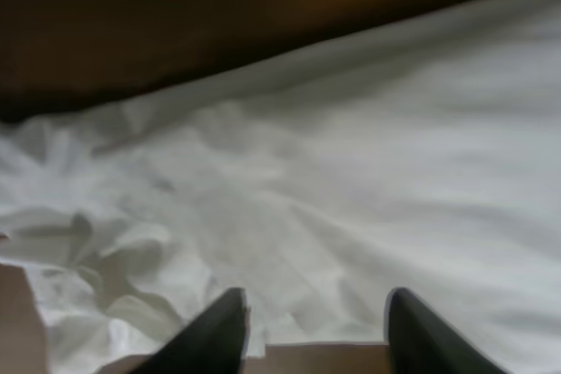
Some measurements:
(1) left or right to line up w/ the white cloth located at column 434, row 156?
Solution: Right for the white cloth located at column 434, row 156.
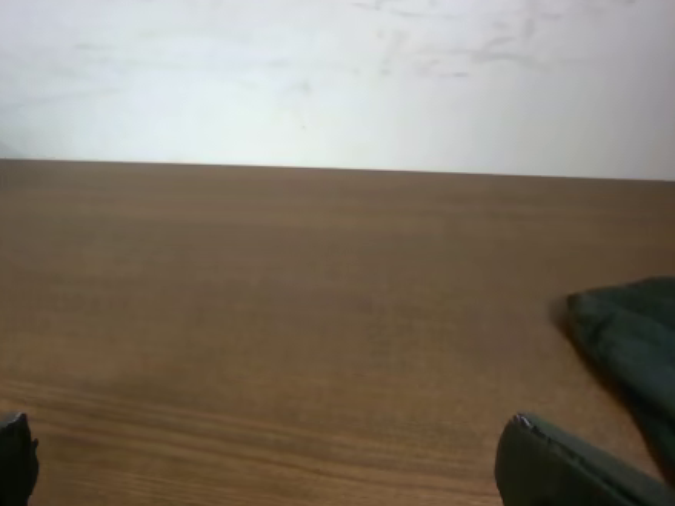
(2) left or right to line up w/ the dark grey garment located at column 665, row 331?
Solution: Right for the dark grey garment located at column 665, row 331.
